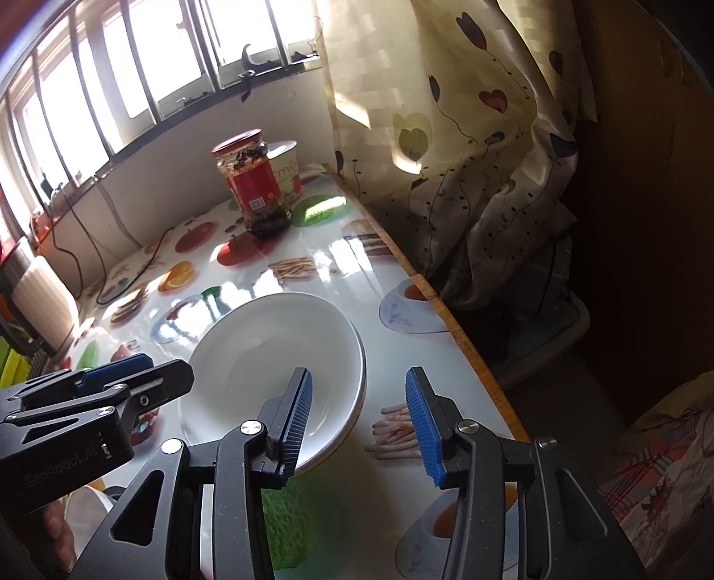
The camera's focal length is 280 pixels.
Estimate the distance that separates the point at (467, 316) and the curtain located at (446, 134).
approximately 35.5 cm
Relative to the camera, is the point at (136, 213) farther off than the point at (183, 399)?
yes
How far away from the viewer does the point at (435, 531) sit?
approximately 10.6 cm
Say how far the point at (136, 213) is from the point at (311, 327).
approximately 59.5 cm
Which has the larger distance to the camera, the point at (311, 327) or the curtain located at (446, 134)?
the curtain located at (446, 134)
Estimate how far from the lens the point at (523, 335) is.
approximately 50.1 cm
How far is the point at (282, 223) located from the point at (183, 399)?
approximately 26.1 cm
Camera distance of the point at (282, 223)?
approximately 33.4 cm
